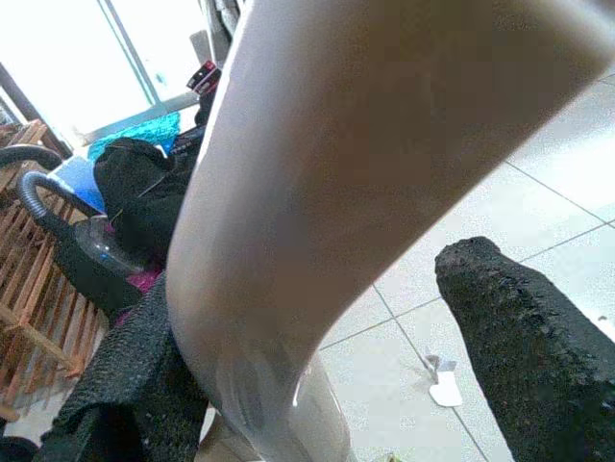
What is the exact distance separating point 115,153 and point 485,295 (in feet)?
3.375

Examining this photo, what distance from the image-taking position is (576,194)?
3.142 ft

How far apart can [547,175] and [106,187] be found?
111.6 centimetres

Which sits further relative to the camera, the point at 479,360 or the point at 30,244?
the point at 30,244

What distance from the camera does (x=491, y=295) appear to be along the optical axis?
76mm

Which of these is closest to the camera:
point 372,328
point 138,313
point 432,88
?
point 432,88

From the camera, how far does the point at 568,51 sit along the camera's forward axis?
0.048 meters

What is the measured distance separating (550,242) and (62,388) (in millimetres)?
1174

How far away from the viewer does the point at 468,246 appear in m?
0.094

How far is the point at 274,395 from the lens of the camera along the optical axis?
0.069 metres

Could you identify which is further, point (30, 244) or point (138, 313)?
point (30, 244)

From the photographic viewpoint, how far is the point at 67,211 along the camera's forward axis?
89.7cm

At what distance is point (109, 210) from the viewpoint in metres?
0.882

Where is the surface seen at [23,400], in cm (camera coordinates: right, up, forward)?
(-66.6, -40.8, 91.1)

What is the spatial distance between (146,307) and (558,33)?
0.075m

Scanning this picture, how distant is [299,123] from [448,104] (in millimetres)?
19

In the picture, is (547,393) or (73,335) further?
(73,335)

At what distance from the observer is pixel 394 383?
28.83 inches

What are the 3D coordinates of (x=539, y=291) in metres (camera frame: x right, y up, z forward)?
(0.042, -0.012, 0.070)

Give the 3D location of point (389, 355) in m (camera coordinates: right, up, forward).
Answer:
(0.162, -0.257, 0.776)

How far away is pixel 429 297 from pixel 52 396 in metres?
0.892

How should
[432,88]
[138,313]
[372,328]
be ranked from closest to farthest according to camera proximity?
[432,88], [138,313], [372,328]

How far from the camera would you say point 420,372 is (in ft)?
2.413
